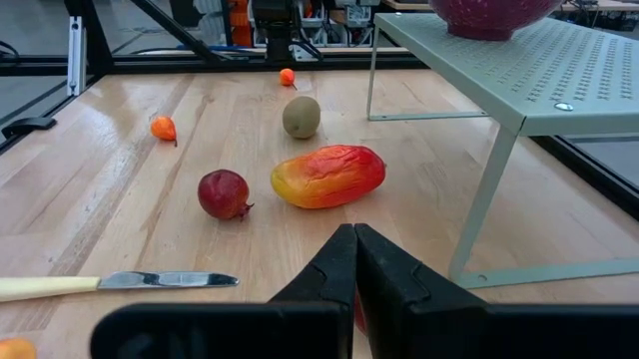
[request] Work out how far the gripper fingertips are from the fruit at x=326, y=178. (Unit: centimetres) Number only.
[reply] 21.0
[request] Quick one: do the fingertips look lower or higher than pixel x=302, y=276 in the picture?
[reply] higher
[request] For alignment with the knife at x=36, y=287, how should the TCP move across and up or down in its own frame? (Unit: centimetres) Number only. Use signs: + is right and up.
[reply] (-23.3, -11.0)
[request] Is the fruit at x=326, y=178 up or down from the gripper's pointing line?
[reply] down
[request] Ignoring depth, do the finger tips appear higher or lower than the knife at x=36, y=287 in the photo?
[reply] higher
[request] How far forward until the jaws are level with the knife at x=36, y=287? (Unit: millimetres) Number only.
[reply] 106
